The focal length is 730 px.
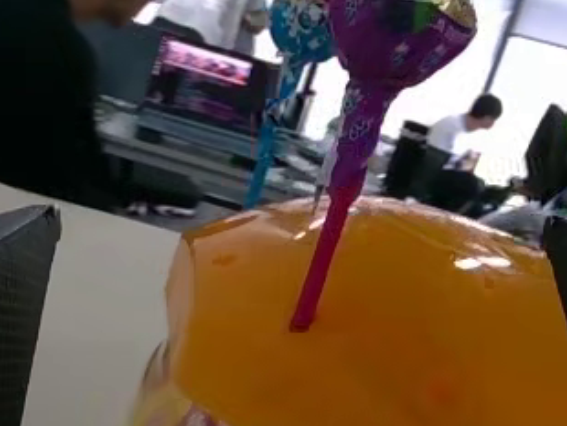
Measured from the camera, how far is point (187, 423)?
133 millimetres

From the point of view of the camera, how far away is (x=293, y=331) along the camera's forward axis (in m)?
0.133

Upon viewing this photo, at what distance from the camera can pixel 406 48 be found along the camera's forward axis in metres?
0.116

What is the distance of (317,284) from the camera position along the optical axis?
13.1 centimetres
